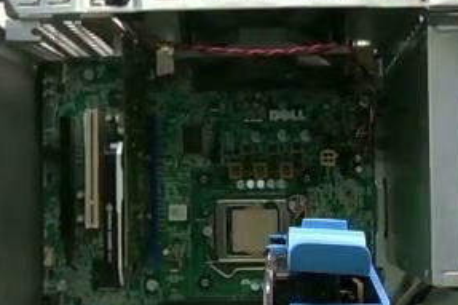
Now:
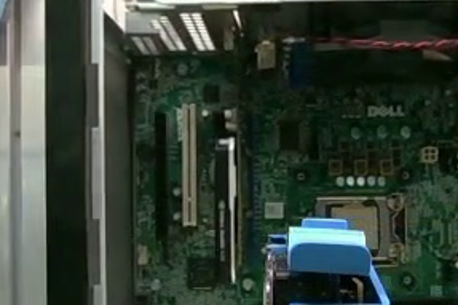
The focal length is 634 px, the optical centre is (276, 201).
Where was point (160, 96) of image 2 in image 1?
[67, 101]
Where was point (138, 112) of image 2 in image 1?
[45, 116]
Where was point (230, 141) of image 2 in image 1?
[118, 145]
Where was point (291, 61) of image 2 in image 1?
[192, 67]
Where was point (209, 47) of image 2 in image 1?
[110, 53]
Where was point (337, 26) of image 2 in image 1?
[201, 34]
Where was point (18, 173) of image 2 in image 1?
out of view
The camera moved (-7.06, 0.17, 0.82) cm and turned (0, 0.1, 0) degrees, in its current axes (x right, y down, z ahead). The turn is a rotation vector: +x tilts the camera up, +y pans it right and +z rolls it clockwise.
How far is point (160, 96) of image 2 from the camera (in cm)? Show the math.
Match in image 1: (67, 101)
Lens distortion: small
Corrected for the turn = (67, 101) rotated by (0, -0.1, 0) degrees = (66, 101)
Parallax in x = 66 - 160 = -94 px
Pixels from centre = 66 - 276 = -210 px
Depth = (focal length * move right - pixels from centre * move ahead) / parallax = (634 * (-7.06) - (-210) * 0.82) / (-94) = (-4476.04 - (-172.2)) / (-94) = -4303.84 / (-94) = 45.8 cm
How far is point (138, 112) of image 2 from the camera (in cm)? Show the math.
Match in image 1: (45, 116)
Lens distortion: small
Corrected for the turn = (45, 116) rotated by (0, -0.1, 0) degrees = (44, 116)
Parallax in x = 44 - 138 = -94 px
Pixels from centre = 44 - 276 = -232 px
Depth = (focal length * move right - pixels from centre * move ahead) / parallax = (634 * (-7.06) - (-232) * 0.82) / (-94) = (-4476.04 - (-190.24)) / (-94) = -4285.8 / (-94) = 45.6 cm
